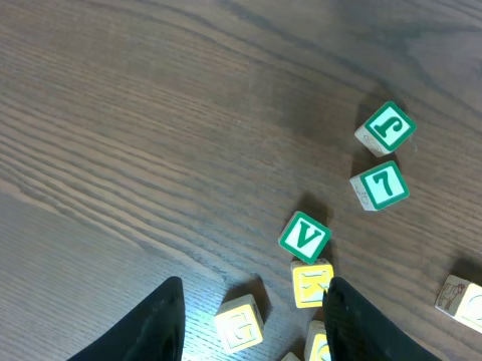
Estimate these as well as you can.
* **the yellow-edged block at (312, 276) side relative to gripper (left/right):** Right
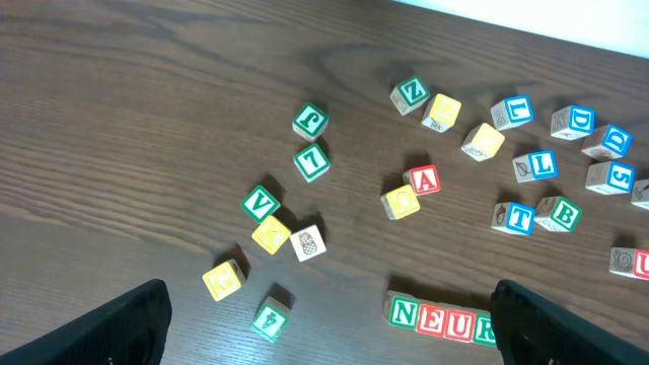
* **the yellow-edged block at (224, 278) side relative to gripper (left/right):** Left
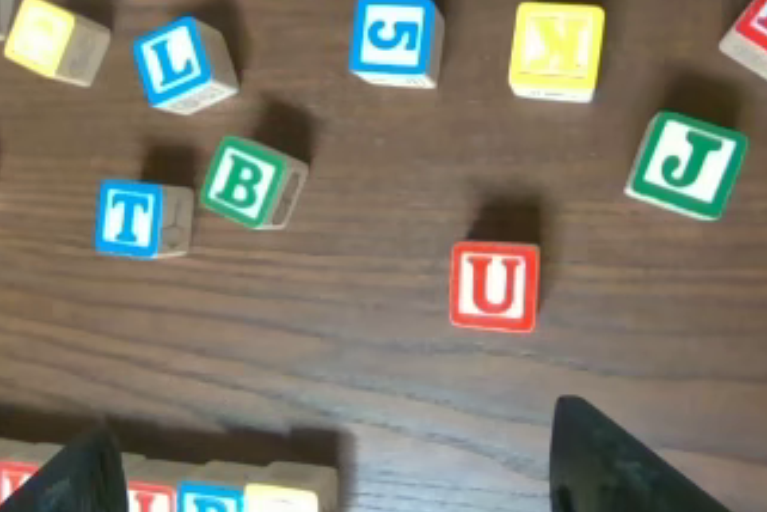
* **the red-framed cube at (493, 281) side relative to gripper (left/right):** Right
